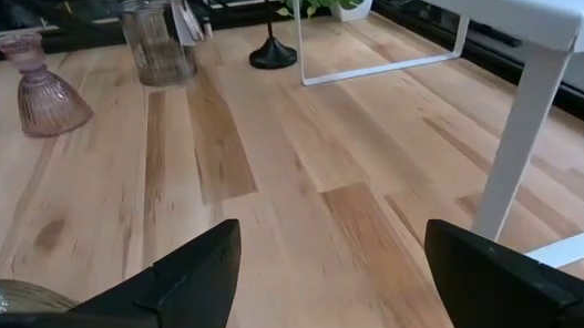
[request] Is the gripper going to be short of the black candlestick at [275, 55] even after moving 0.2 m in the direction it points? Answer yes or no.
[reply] Yes
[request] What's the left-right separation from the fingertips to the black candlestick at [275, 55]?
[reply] About 5.2 cm to the left, I think.
